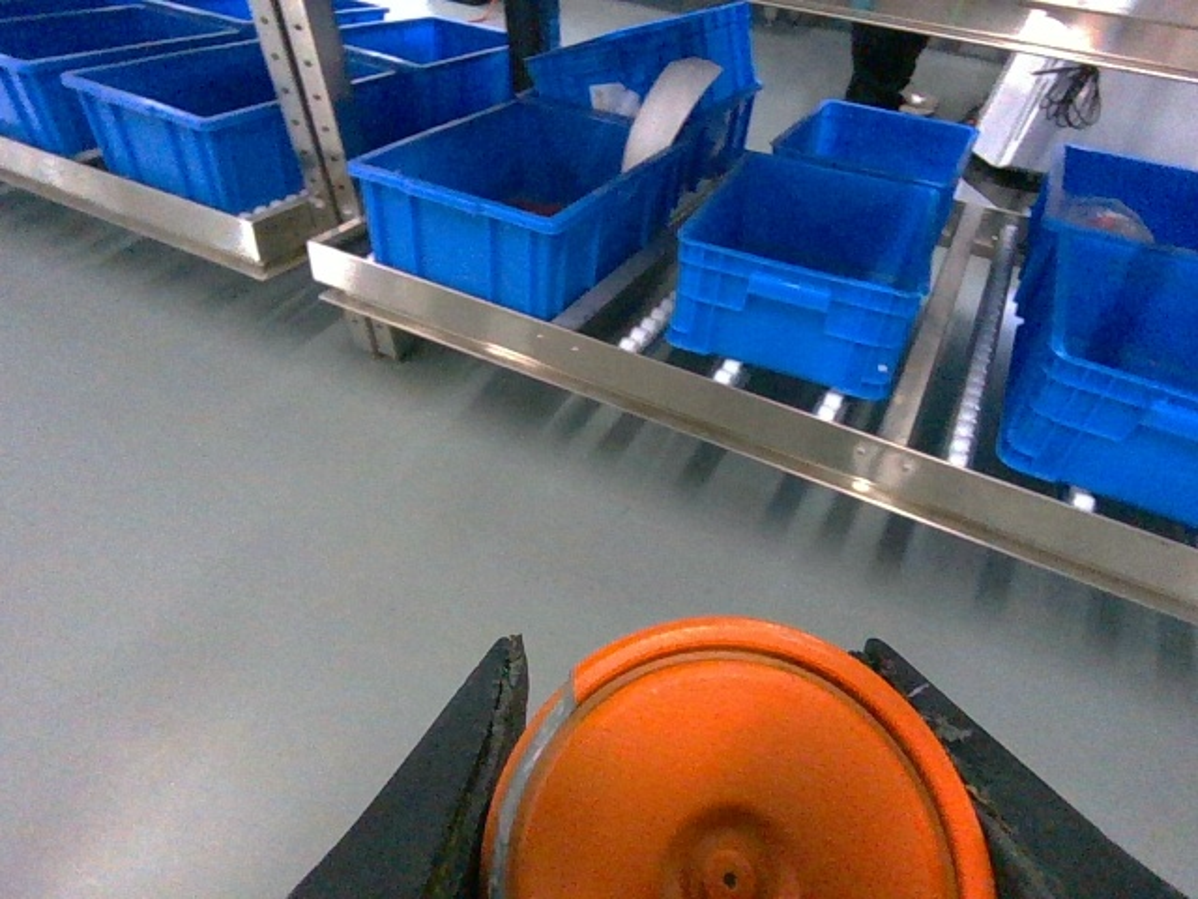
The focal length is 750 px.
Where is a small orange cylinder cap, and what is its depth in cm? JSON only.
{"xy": [714, 757], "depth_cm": 6.9}
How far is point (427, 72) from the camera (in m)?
1.563
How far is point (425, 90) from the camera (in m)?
1.584
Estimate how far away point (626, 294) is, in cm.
119.2
